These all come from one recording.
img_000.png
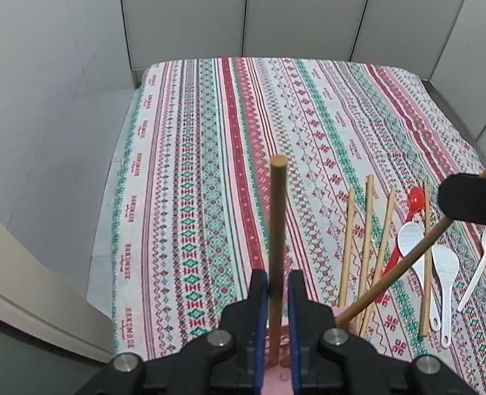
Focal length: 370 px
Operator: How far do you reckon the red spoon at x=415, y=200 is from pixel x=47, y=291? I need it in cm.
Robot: My estimate is 45.4 cm.
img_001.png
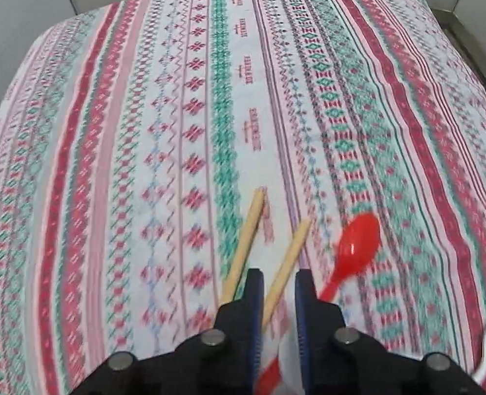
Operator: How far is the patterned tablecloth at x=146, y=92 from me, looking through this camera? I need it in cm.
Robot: About 26.0 cm from the camera.
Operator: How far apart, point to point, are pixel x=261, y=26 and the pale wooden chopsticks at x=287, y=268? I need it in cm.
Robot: That's roughly 24.8 cm.
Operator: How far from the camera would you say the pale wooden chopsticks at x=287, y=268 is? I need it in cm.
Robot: 18.3 cm, roughly.
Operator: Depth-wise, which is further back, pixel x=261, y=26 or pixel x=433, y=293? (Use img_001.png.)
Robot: Pixel x=261, y=26 is farther.
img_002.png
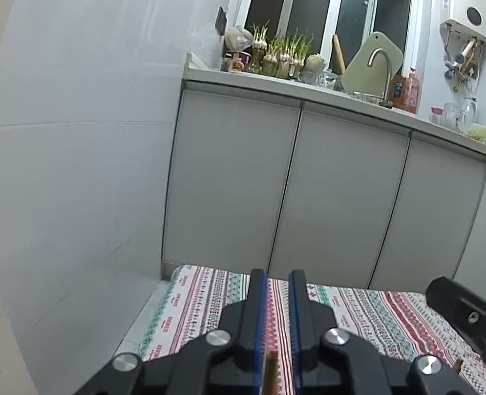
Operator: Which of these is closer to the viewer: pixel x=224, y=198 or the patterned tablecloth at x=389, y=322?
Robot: It looks like the patterned tablecloth at x=389, y=322 is nearer.
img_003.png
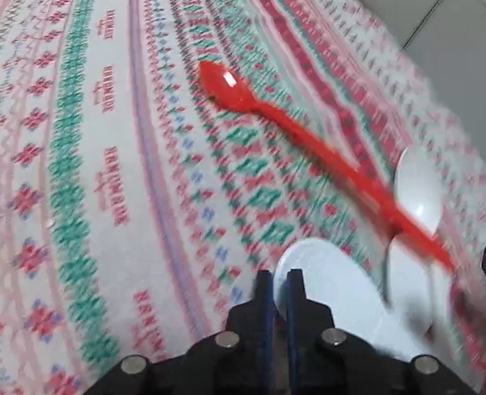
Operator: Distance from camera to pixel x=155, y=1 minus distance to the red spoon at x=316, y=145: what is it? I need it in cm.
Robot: About 4.8 cm.
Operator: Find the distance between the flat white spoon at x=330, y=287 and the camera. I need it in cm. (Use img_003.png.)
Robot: Looks like 12.4 cm.
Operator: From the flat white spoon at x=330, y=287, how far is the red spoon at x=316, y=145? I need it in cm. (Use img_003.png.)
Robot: 8.2 cm
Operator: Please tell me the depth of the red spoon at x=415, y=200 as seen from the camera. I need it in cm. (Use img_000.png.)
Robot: Depth: 35.3 cm.
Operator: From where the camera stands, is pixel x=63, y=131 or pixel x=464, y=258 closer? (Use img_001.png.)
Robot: Going with pixel x=464, y=258.
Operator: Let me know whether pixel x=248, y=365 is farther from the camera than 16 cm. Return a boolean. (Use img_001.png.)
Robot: False
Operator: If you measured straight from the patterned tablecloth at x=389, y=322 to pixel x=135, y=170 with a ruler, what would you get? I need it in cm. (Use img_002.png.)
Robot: Estimated: 66.1 cm.
